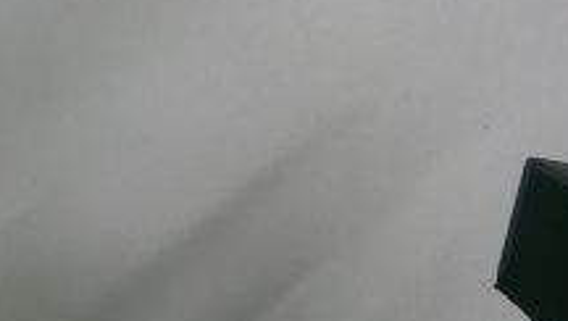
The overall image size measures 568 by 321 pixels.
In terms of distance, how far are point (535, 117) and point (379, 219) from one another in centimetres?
5.3

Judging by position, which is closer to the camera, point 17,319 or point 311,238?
point 17,319

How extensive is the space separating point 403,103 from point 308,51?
27 mm

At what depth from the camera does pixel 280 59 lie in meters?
0.14

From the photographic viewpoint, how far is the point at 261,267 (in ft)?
0.42

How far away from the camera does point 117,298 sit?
11.6cm

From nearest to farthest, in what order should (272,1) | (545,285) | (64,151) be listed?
(545,285), (64,151), (272,1)

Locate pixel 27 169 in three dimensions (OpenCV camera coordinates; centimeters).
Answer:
(-5.3, 0.2, 11.2)

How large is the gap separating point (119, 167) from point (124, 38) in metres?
0.03

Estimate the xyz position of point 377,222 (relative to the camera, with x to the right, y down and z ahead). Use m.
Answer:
(0.022, 0.015, 0.142)

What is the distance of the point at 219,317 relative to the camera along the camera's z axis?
12.4cm

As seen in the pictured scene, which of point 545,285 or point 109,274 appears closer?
point 545,285

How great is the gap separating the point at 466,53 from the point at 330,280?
0.07m

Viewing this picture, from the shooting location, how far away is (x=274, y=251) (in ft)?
0.43

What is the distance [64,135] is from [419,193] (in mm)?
86

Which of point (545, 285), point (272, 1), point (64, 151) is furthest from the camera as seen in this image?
point (272, 1)

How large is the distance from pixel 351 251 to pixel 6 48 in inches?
3.50

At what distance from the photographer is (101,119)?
0.389 feet

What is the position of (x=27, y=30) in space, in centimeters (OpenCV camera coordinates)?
(-5.3, -2.7, 11.5)

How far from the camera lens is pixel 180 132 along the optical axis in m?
0.12

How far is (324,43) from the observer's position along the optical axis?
5.54 inches

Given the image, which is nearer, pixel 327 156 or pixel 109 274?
pixel 109 274

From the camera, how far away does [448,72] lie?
0.503 feet
